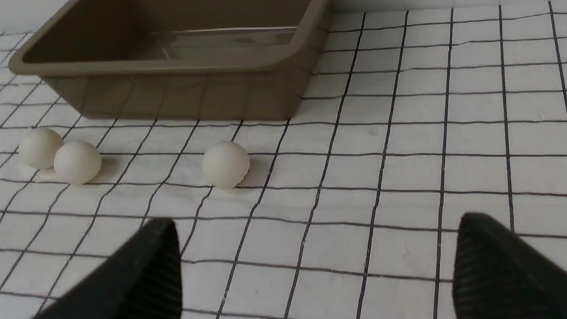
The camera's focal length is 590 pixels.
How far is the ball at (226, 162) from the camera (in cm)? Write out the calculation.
True size ≈ 3.9 cm
Edge pixels: (208, 180), (242, 147)
Size in pixels = √((242 - 208)² + (180 - 147)²) = 47 px
Depth = focal length · true size / size in pixels = 590 · 3.9 / 47 = 49.0 cm
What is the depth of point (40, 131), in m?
0.568
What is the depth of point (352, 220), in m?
0.442
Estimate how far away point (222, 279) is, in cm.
42.7
